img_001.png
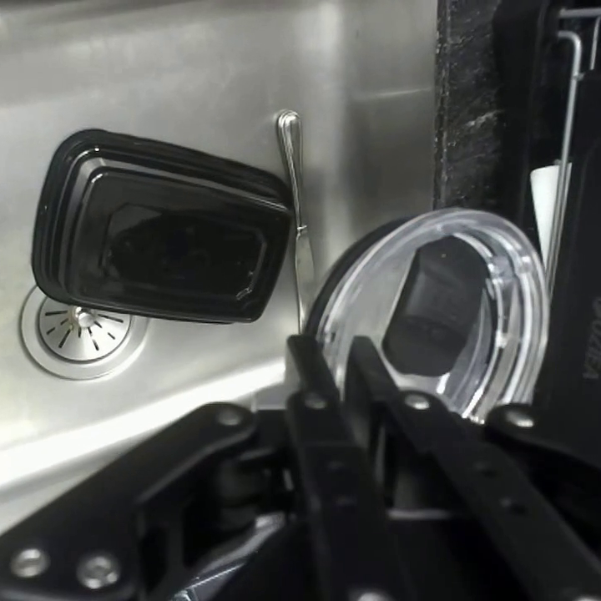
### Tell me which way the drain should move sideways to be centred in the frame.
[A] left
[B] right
[B] right

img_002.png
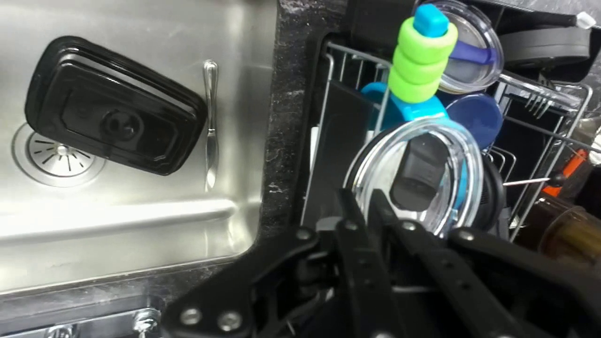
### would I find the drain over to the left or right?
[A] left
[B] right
[A] left

